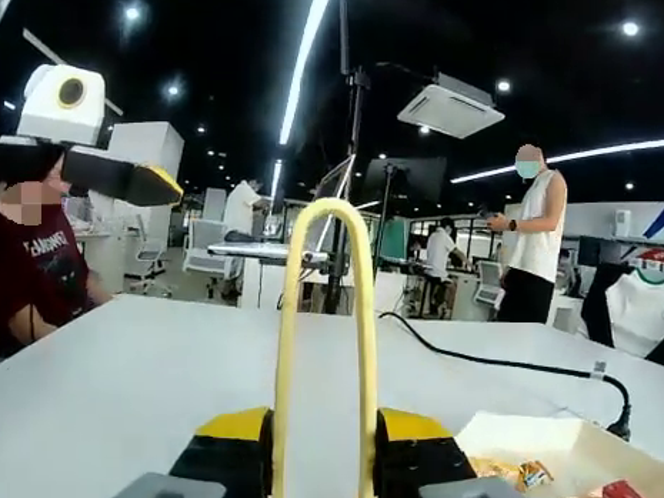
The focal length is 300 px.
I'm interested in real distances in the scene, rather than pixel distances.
<question>Now find how far the spot at pixel x=222, y=296 is from the spot at pixel x=156, y=77. Tell me briefly.</question>
<answer>Just about 3.08 m.</answer>
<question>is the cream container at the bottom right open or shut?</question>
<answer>open</answer>
<question>How far into the scene is the spot at pixel x=323, y=34, counting from the camera? Tell me briefly.</question>
<answer>2.39 m or so.</answer>
<question>Could you work out the distance between the spot at pixel x=530, y=271 and the shallow cream tray located at x=541, y=437? Tell me briefly.</question>
<answer>Estimated: 1.61 m.</answer>
<question>Estimate the camera's range to the spot at pixel x=243, y=197. Tell me briefly.</question>
<answer>The camera is 3.13 m from the spot at pixel x=243, y=197.</answer>
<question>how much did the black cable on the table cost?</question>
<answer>can't tell that from a photo, there's no price showing.</answer>
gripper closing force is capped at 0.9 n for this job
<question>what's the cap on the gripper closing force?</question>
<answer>it's capped at 0.9 n.</answer>
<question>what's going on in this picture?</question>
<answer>a gripper with yellow-tipped jaws holds a pale yellow loop over a white table, with people standing and working around a busy office or lab behind it.</answer>
